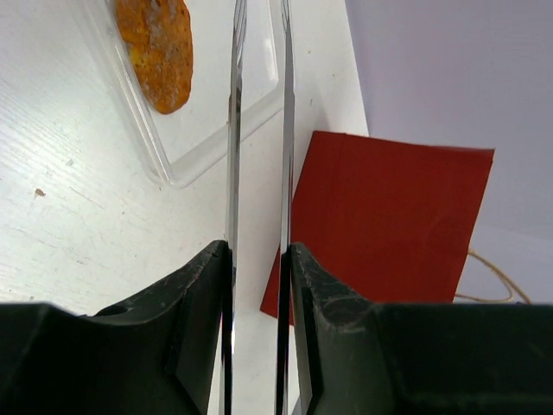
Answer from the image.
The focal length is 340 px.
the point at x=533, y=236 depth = 0.904 m
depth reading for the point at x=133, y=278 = 0.327 m
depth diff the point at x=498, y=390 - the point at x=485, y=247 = -0.910 m
